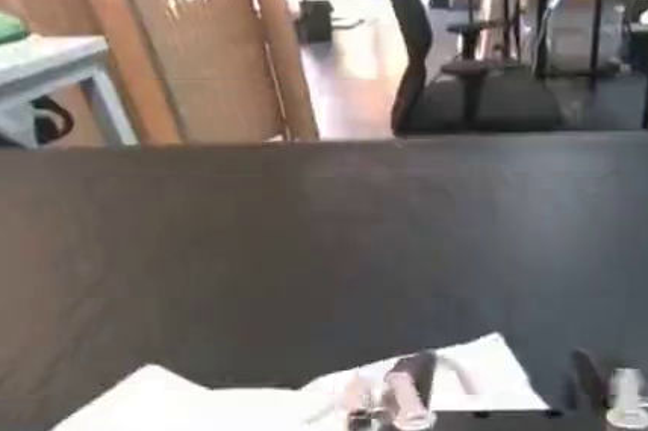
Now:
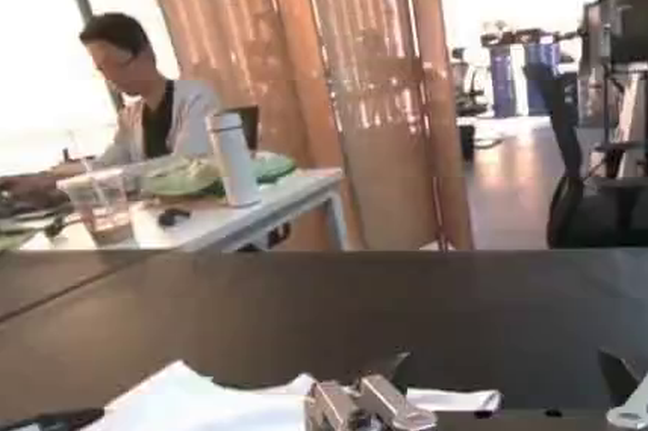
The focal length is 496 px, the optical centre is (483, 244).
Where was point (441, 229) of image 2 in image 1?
[285, 121]
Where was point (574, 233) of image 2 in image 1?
[419, 122]
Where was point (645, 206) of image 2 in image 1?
[492, 90]
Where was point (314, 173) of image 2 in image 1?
[60, 42]
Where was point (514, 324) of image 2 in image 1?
[225, 238]
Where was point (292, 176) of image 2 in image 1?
[22, 44]
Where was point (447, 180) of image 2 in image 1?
[283, 62]
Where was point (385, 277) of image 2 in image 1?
[76, 177]
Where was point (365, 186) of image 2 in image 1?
[178, 67]
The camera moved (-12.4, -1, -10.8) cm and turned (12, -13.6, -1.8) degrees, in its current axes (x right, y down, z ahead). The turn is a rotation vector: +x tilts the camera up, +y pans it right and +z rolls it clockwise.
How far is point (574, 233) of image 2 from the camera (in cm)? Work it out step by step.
In image 1: (419, 122)
Lens distortion: small
With the camera's turn undone = (419, 122) rotated by (-12, 13.6, 1.8) degrees = (540, 229)
Parallax in x = 540 - 574 = -34 px
Pixels from centre = 540 - 483 = 57 px
Depth = (focal length * move right - pixels from centre * move ahead) / parallax = (496 * (-12.4) - 57 * (-10.8)) / (-34) = (-6150.4 - (-615.6)) / (-34) = -5534.8 / (-34) = 162.8 cm
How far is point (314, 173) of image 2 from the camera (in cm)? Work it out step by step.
In image 1: (60, 42)
Lens distortion: too large to triangulate
Depth: about 132.2 cm
